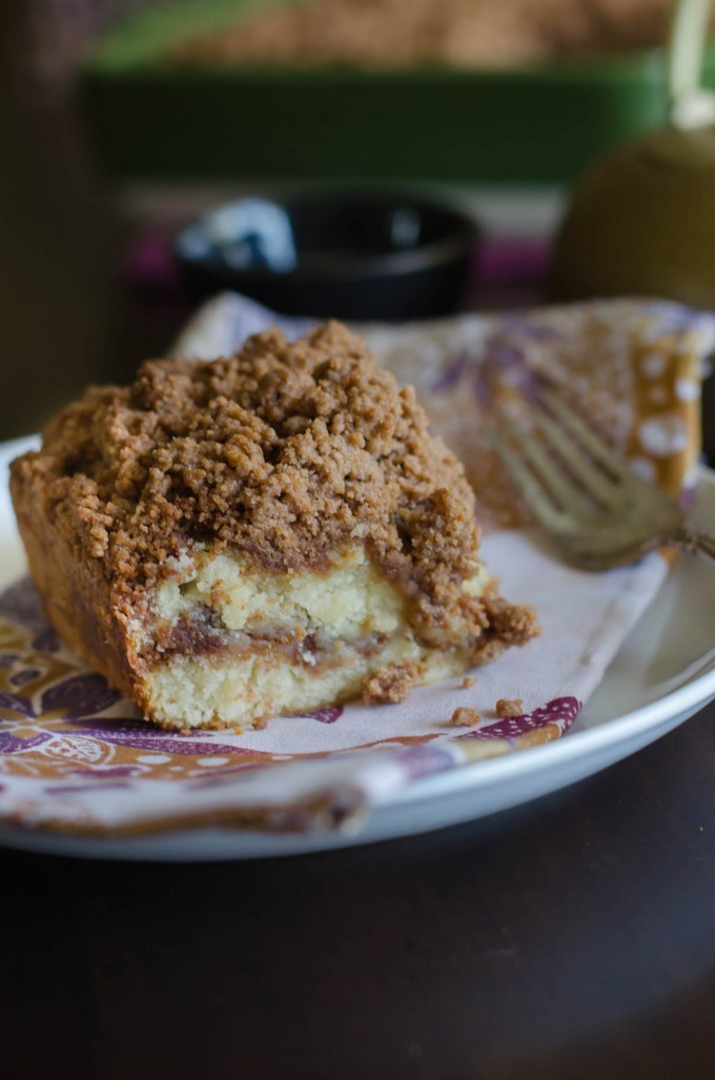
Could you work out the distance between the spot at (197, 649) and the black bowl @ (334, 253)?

28.7cm

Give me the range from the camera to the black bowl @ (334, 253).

61.7cm

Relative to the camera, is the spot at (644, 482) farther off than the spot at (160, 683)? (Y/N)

Y

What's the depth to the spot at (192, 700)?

36.2cm

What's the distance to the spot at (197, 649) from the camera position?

36.2cm

